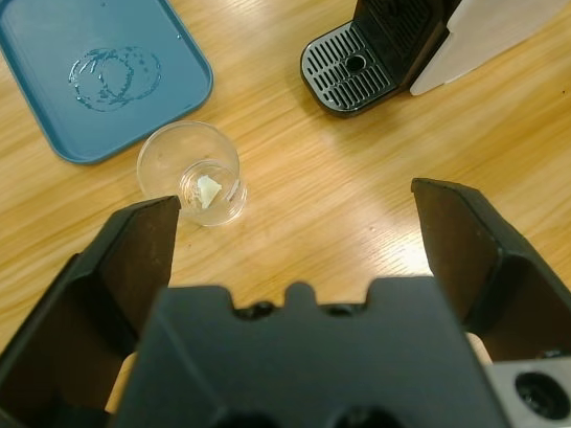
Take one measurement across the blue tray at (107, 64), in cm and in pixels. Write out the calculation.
Actual span ≈ 17.1 cm
Opposite edges: (20, 87), (169, 5)
Apparent span = √((169 − 20)² + (87 − 5)²) = 170 px
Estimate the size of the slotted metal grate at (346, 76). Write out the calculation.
Actual span ≈ 8.1 cm
Opposite edges: (321, 38), (365, 105)
Apparent span = √((365 − 321)² + (105 − 38)²) = 80 px
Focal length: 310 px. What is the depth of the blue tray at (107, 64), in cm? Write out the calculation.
Depth = focal length × actual span ÷ apparent span = 310 × 17.1 ÷ 170 = 31.2 cm
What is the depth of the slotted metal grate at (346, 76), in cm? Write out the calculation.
Depth = focal length × actual span ÷ apparent span = 310 × 8.1 ÷ 80 = 31.4 cm
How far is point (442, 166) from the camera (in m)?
0.32
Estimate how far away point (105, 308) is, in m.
0.08
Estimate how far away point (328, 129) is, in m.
0.32
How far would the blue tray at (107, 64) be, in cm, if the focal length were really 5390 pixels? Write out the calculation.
Depth = focal length × actual span ÷ apparent span = 5390 × 17.1 ÷ 170 = 542.2 cm
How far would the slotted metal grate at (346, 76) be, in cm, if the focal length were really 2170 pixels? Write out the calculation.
Depth = focal length × actual span ÷ apparent span = 2170 × 8.1 ÷ 80 = 219.7 cm
